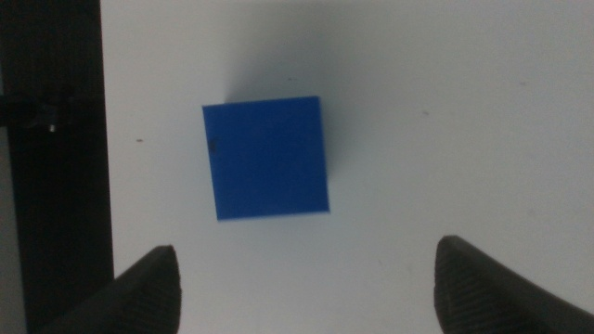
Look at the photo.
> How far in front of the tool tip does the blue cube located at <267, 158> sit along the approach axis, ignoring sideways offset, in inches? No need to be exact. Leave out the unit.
3
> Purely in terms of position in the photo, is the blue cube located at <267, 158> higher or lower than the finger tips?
higher
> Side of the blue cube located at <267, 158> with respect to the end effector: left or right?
left
